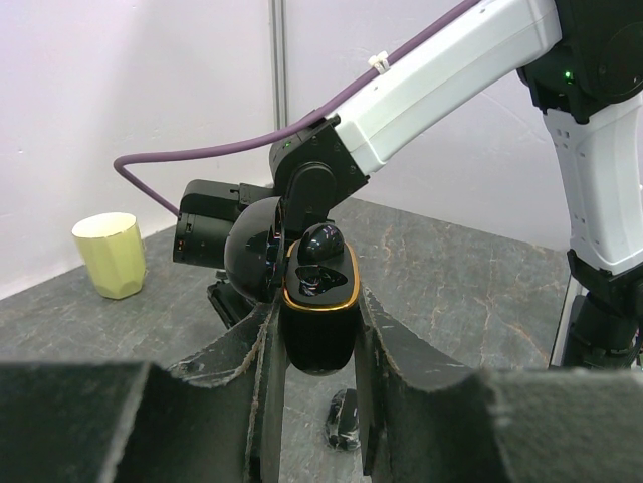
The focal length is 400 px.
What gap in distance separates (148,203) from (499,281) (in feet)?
2.212

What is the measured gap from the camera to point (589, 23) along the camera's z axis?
0.271 metres

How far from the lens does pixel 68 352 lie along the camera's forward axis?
1.615 feet

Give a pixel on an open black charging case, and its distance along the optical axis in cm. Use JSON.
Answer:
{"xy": [319, 322], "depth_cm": 10.8}

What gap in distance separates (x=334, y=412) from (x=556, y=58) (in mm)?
372

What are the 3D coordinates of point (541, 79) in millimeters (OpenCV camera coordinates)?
(184, -140, 335)

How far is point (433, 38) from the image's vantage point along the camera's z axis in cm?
29.0

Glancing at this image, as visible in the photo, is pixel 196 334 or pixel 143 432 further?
pixel 196 334

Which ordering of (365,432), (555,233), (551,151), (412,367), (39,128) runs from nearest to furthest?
1. (412,367)
2. (365,432)
3. (39,128)
4. (551,151)
5. (555,233)

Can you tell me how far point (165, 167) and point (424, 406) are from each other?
2.769 feet

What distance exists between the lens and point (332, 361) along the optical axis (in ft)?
0.387

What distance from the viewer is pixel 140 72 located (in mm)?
700

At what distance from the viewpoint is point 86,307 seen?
0.572 m

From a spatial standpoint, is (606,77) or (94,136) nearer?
(606,77)

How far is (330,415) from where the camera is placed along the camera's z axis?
399 mm

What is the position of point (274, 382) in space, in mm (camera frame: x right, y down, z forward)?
(-12, 32, 89)

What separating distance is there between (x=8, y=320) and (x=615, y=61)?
2.449 ft

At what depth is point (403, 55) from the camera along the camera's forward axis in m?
0.296
